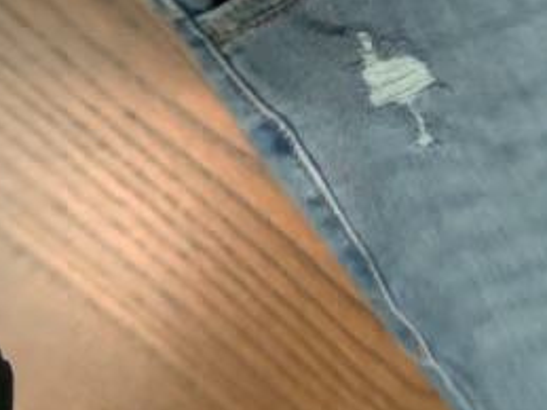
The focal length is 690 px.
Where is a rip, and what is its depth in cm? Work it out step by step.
Location: (395, 75)
Edges: (375, 107), (419, 61)
Apparent size = √((419 − 375)² + (107 − 61)²) = 64 px
Physical size ≈ 1.8 cm
Depth = focal length × physical size ÷ apparent size = 690 × 1.8 ÷ 64 = 19.4 cm
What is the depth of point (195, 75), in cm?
19.0
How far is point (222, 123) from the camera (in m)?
0.198
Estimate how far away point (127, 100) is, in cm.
19.2
